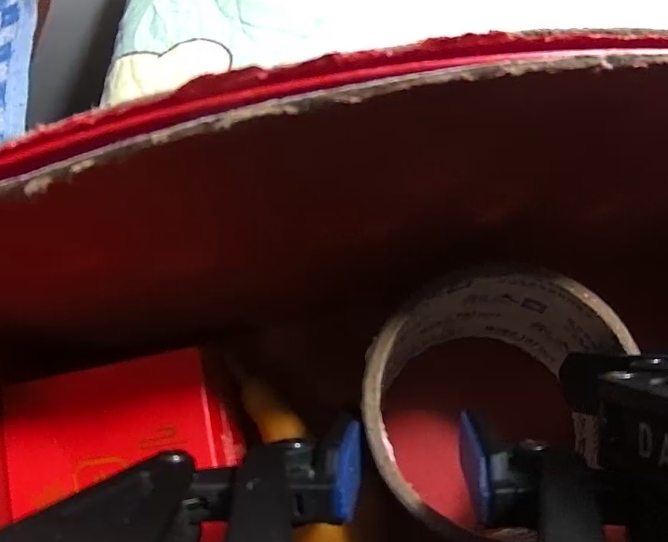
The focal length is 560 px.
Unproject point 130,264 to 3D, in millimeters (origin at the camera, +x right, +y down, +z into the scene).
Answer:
(-53, -2, 137)

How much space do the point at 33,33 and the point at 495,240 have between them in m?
0.361

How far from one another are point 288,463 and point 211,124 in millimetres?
66

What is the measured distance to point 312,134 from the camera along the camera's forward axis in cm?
10.8

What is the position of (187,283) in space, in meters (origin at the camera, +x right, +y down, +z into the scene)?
(-0.041, 0.003, 0.152)

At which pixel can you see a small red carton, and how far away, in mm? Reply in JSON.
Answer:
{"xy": [105, 424], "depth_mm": 161}

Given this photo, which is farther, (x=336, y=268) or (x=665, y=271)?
(x=665, y=271)

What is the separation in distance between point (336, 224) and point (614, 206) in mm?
88

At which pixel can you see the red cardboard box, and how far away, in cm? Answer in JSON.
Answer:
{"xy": [477, 178], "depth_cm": 13.2}

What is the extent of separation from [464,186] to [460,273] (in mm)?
31

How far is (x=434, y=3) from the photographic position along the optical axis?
0.948 ft

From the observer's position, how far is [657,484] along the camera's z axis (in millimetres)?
75

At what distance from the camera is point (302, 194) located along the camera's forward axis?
12.5 centimetres

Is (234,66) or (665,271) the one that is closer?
(665,271)

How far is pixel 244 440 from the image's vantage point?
176 mm

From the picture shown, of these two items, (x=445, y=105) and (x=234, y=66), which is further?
(x=234, y=66)

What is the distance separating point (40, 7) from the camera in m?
0.354

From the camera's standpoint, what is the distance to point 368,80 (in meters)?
0.102

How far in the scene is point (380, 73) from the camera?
0.334ft
